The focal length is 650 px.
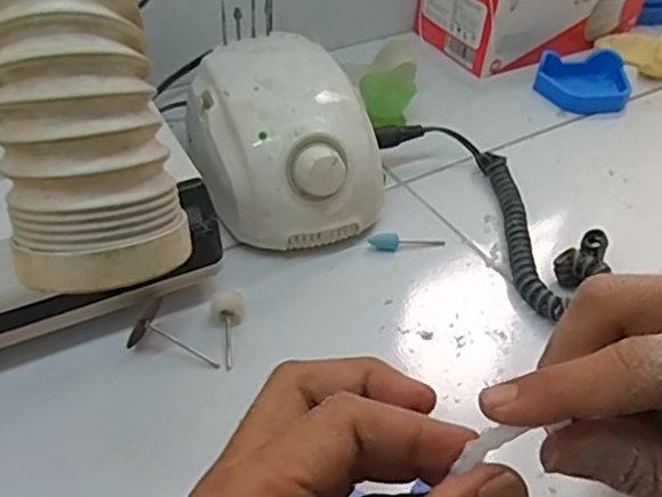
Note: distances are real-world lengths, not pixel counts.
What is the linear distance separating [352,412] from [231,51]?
29.3 cm

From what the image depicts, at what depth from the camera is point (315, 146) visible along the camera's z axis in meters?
0.38

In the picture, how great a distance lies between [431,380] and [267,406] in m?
0.14

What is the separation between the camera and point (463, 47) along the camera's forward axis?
58.8 cm

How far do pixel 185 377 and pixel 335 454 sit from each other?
0.15m

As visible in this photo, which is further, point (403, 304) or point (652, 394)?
point (403, 304)

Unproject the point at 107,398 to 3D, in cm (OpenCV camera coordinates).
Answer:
(-11.1, 7.5, 32.5)

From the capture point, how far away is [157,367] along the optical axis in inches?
13.32

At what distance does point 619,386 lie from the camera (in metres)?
0.20

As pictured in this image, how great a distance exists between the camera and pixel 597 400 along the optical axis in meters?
0.20

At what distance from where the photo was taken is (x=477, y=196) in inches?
17.94

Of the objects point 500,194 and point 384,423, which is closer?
point 384,423

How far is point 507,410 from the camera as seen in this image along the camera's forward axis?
20.7 centimetres

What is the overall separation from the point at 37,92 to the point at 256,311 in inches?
7.50

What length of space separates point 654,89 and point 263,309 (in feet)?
1.44

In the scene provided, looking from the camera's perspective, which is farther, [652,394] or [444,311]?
[444,311]

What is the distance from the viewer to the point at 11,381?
334mm

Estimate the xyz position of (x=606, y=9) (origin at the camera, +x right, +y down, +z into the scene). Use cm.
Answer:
(25.9, -22.4, 61.2)

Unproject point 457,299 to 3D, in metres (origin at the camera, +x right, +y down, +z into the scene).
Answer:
(0.075, 0.030, 0.385)

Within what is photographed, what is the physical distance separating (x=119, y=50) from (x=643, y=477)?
22.0cm

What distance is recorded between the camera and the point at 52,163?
0.690 feet

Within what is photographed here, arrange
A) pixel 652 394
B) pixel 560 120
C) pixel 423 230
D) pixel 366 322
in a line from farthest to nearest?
pixel 560 120, pixel 423 230, pixel 366 322, pixel 652 394

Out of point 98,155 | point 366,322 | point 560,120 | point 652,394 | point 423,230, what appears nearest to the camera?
point 652,394
